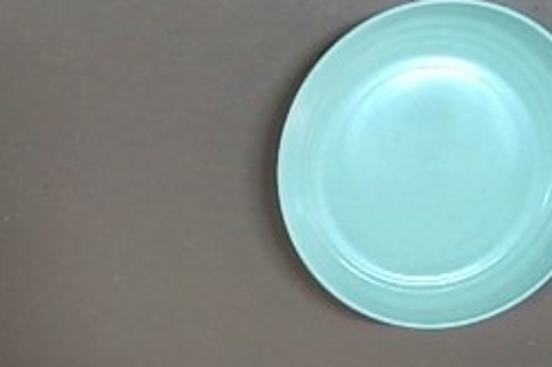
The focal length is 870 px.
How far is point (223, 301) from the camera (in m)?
0.556
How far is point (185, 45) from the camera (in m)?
0.520
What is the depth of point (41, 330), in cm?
55.5
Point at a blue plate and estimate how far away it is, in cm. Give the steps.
Position in the image: (441, 139)
Edge pixels: (440, 1), (440, 325)
Apparent size = 325 - 1 = 324 px
Real size ≈ 19.8 cm
Distance = focal length × real size / apparent size = 870 × 19.8 / 324 = 53.2 cm
